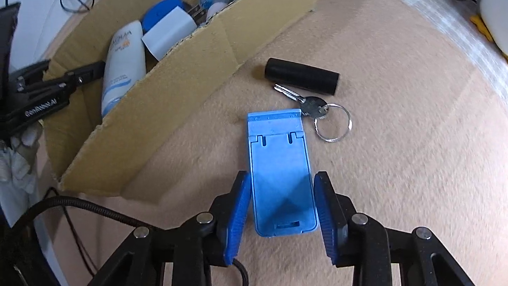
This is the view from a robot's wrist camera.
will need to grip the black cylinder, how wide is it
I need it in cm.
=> About 1.7 cm.
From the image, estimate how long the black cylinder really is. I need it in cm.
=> About 5.0 cm.
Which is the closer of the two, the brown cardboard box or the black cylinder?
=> The brown cardboard box.
